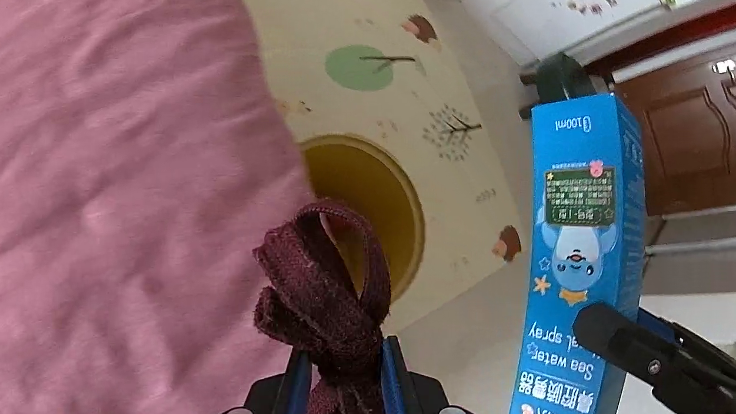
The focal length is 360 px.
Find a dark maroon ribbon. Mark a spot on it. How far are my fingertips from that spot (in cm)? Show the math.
Where the fingertips would meet: at (345, 355), depth ≈ 13.1 cm
Dark maroon ribbon: at (326, 291), depth ≈ 10.0 cm
Ahead = object depth - fingertip depth = 10.0 - 13.1 = -3.1 cm
Right of the fingertips ≈ -0.5 cm
Down from the fingertips ≈ -2.6 cm
Straight-line distance = √(ahead² + right² + down²) = √((-3.1)² + (-0.5)² + (-2.6)²) = 4.1 cm
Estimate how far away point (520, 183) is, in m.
1.14
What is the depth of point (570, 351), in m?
0.13
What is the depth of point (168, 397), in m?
0.19
